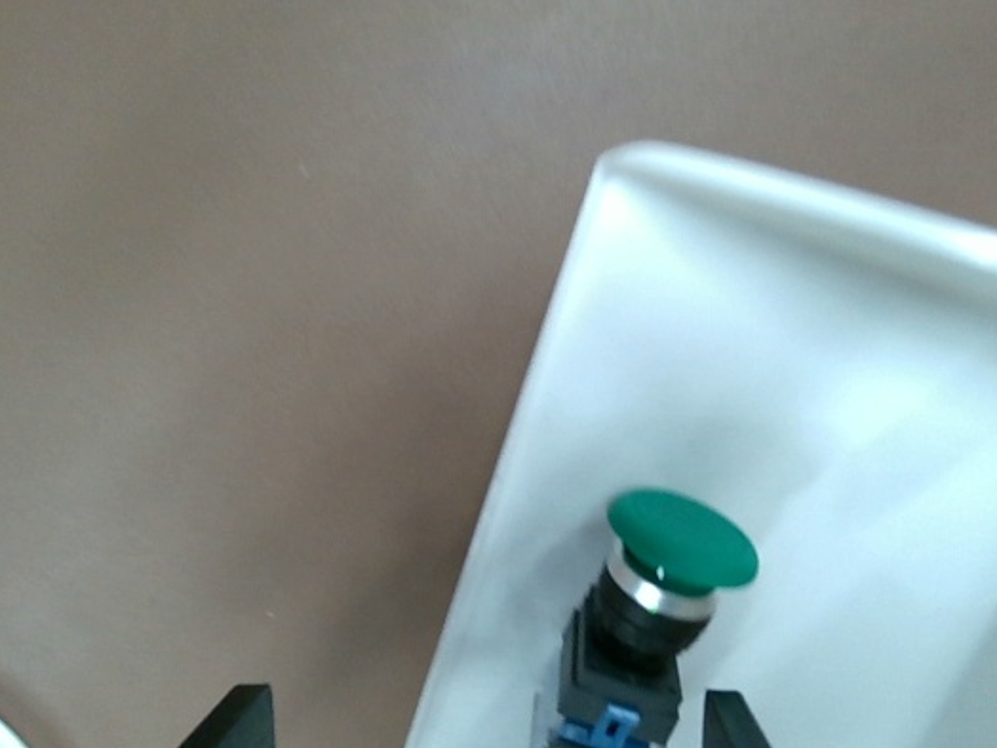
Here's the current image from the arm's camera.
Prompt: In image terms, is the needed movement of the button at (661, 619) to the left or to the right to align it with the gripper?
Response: Left.

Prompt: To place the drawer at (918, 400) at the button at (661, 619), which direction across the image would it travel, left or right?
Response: Left.

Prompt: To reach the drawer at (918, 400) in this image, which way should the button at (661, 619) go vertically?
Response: Up.

